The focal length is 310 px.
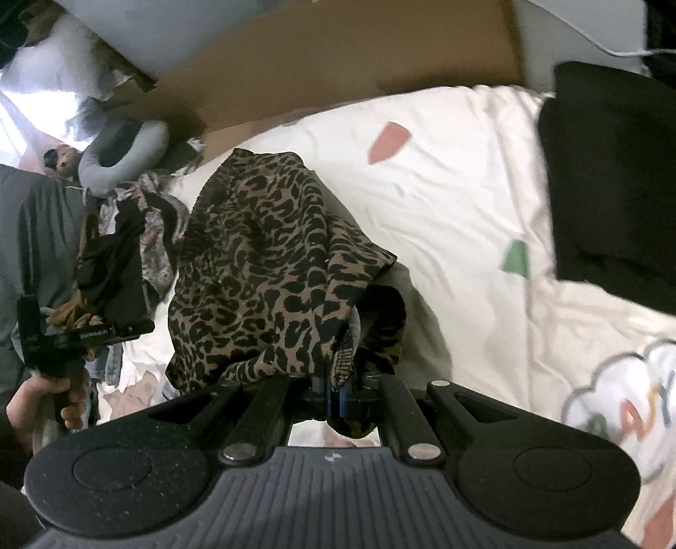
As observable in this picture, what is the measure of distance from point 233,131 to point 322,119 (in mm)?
305

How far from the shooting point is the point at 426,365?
10.67 inches

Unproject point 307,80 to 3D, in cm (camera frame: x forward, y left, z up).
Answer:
(46.9, 4.8, 37.2)

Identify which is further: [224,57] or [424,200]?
[224,57]

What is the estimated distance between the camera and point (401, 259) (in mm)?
325

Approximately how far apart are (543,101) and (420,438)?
15.50 inches

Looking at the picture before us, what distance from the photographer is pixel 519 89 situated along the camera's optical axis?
0.297m

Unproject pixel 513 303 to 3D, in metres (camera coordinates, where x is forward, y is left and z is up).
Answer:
(0.237, -0.150, -0.010)

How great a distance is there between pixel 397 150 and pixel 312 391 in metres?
0.356

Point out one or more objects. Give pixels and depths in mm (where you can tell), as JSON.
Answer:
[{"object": "leopard-print garment", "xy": [262, 270]}, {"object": "bed", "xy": [465, 178], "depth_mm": 310}, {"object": "white sheet", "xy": [465, 203], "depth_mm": 302}]

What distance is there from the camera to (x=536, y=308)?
23.6 cm

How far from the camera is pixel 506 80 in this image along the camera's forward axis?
1.037ft

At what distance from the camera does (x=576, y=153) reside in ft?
0.735

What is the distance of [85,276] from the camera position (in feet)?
1.671

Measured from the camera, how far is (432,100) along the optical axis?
1.186 feet

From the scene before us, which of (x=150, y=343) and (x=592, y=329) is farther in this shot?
(x=150, y=343)

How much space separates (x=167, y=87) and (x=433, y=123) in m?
0.627

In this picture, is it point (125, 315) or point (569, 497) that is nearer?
point (569, 497)
